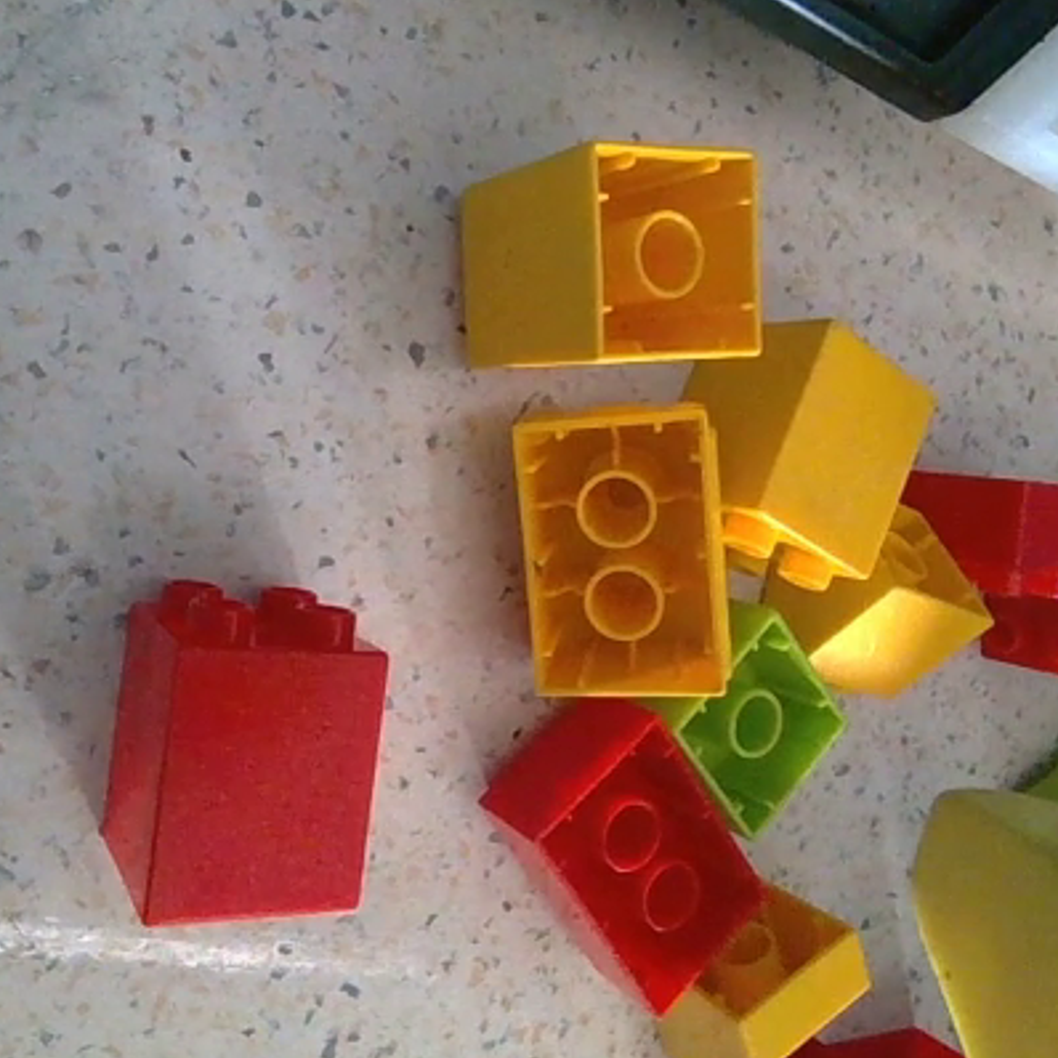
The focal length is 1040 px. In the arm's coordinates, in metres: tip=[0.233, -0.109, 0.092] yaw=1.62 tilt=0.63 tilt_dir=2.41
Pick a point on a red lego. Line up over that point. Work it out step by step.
Red lego: at (253, 705)
Spot straight below the gripper: (226, 697)
Error right in the picture ≈ 0.004 m
Error up in the picture ≈ -0.002 m
Picture right, in the arm's axes = (cos(yaw), sin(yaw)) = (cos(1.62), sin(1.62)) = (-0.049, 0.999)
Picture up, in the arm's axes = (-sin(yaw), cos(yaw)) = (-0.999, -0.049)
Move = error right * picture right + error up * picture up = 0.004 * (-0.049, 0.999) + (-0.002) * (-0.999, -0.049) = (0.002, 0.004) m
New position = tip + move = (0.233, -0.109) + (0.002, 0.004) = (0.235, -0.105) m
Distance to move = sqrt(0.002^2 + 0.004^2) = 0.004 m
Lined up before moving (within 0.02 m)? 0.004 < 0.02, so yes
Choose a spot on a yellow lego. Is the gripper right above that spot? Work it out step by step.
Yellow lego: at (607, 253)
Spot straight below the gripper: (226, 697)
Error right in the picture ≈ 0.058 m
Error up in the picture ≈ 0.062 m
Picture right, in the arm's axes = (cos(yaw), sin(yaw)) = (cos(1.62), sin(1.62)) = (-0.049, 0.999)
Picture up, in the arm's axes = (-sin(yaw), cos(yaw)) = (-0.999, -0.049)
Move = error right * picture right + error up * picture up = 0.058 * (-0.049, 0.999) + 0.062 * (-0.999, -0.049) = (-0.065, 0.055) m
New position = tip + move = (0.233, -0.109) + (-0.065, 0.055) = (0.168, -0.054) m
Distance to move = sqrt((-0.065)^2 + 0.055^2) = 0.085 m
Lined up (within 0.02 m)? 0.085 >= 0.02, so no
